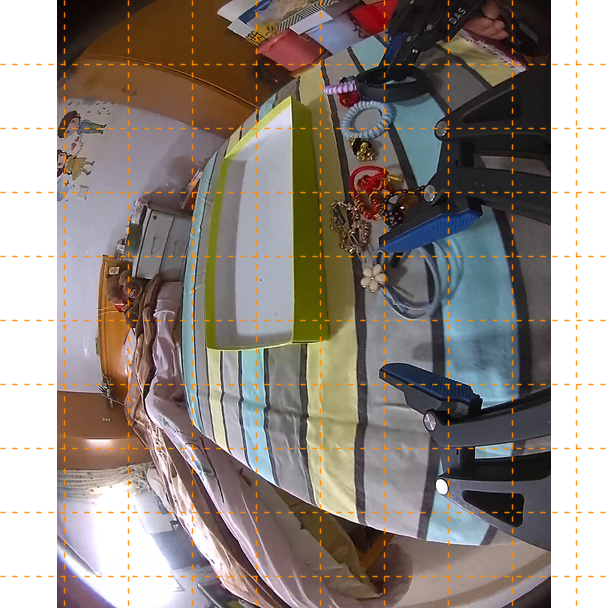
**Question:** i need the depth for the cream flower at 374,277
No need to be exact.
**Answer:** 14 cm

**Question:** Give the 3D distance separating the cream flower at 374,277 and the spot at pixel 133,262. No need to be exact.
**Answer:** 146 cm

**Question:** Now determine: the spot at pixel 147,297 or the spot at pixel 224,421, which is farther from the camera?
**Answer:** the spot at pixel 147,297

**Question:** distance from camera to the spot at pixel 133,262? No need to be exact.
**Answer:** 102 cm

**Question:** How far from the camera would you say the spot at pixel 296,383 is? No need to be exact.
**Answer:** 18 cm

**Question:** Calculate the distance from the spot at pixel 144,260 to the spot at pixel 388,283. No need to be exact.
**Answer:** 137 cm

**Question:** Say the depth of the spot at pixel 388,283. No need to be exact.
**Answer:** 14 cm

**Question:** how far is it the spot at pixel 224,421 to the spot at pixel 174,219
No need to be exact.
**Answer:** 121 cm

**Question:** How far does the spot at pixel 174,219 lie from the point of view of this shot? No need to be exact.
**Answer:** 104 cm

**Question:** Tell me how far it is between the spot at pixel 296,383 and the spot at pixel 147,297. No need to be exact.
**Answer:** 128 cm

